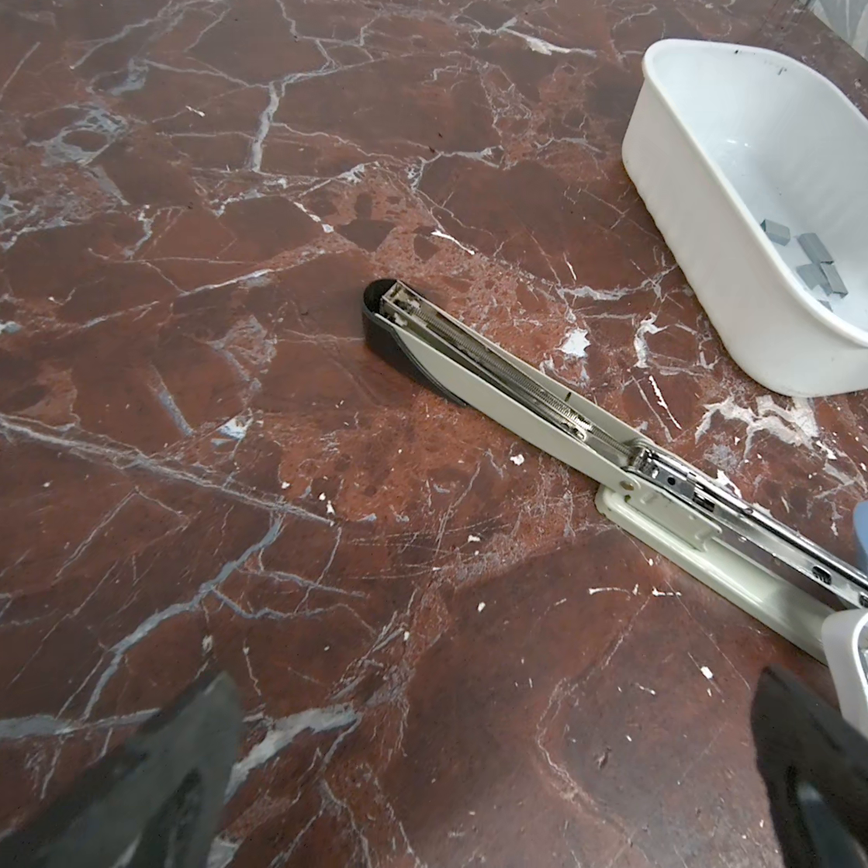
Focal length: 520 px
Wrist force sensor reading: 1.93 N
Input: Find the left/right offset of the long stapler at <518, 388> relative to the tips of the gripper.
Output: 1.4 cm to the right
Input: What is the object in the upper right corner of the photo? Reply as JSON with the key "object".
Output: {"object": "white plastic container"}
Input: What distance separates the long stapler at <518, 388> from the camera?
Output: about 23.6 cm
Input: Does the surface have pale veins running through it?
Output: Yes, it does.
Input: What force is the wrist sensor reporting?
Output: 1.93 N
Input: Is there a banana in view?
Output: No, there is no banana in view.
